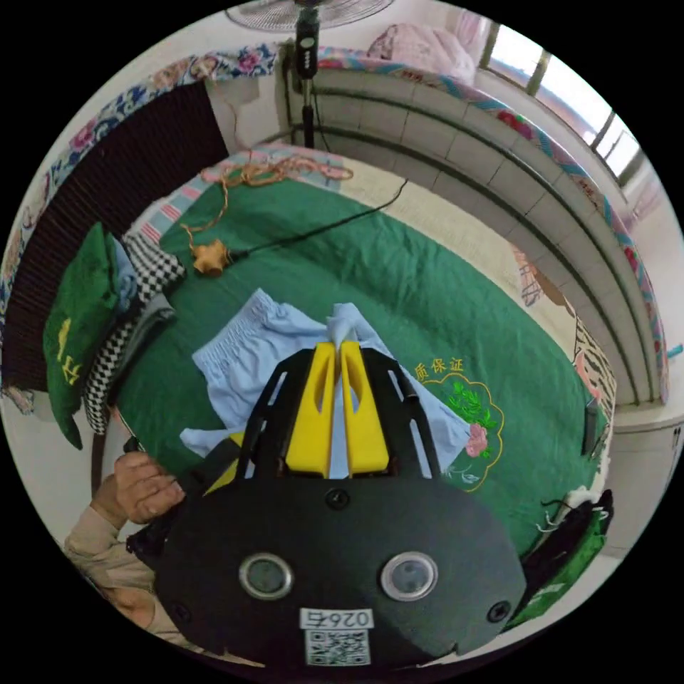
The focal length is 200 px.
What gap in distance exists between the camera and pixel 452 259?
1.464 ft

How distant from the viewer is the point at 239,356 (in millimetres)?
357

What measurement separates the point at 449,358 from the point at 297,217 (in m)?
0.518

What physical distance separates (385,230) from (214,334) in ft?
1.605

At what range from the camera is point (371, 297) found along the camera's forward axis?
440 mm

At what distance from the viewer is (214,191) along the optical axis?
19.19 inches

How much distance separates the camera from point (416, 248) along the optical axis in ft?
1.475

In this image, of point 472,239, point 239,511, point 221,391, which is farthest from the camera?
point 472,239

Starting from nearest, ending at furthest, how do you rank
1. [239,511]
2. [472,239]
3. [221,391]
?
[239,511], [221,391], [472,239]

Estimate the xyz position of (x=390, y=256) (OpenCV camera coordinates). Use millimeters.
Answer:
(113, -212, 444)

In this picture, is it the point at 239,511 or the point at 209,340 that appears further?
the point at 209,340

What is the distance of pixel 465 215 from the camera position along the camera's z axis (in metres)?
0.524

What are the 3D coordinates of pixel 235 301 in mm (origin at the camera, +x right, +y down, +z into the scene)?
(-255, -104, 422)

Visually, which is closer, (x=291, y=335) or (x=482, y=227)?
(x=291, y=335)

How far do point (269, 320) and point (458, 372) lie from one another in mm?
413

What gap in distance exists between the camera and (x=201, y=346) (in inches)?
15.48

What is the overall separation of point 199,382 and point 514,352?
0.760 meters

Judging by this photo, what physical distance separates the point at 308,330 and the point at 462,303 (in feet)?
1.194

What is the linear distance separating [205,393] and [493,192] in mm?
1407

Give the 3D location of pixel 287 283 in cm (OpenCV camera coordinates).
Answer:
(-13.0, -14.2, 43.7)

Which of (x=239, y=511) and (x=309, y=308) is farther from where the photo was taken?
(x=309, y=308)

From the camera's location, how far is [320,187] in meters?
0.498

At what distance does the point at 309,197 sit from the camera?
0.481 metres
